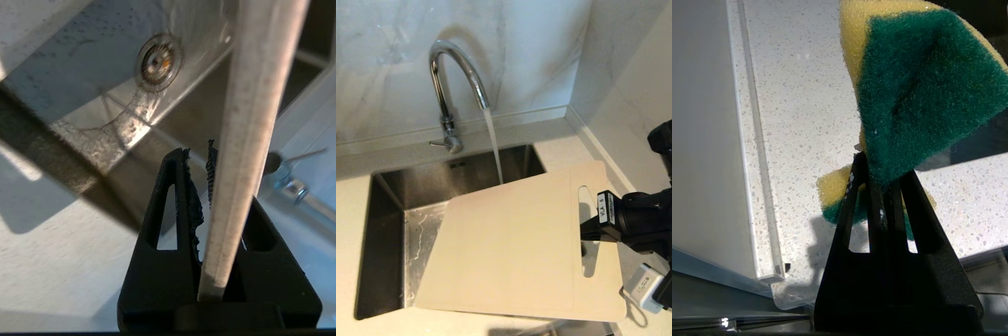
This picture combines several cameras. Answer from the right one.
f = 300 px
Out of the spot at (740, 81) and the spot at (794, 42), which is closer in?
the spot at (740, 81)
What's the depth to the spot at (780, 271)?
about 29 centimetres
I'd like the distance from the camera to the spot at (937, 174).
about 33 centimetres
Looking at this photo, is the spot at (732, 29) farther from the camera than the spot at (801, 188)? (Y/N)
Y
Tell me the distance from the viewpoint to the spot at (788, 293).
about 28 centimetres
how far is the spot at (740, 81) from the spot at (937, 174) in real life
about 26 centimetres
